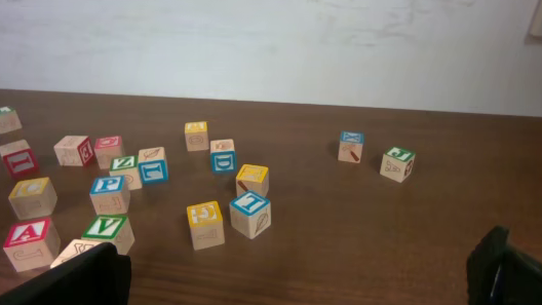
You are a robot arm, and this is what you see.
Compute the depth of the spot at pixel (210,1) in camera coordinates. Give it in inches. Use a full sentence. The distance between the camera and the spot at pixel (210,1) comes out to 22.0 inches.
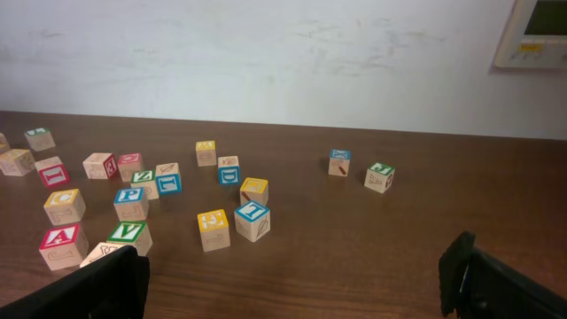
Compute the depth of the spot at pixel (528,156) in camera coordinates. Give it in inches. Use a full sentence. The distance between the camera and the spot at pixel (528,156) comes out to 21.0 inches.
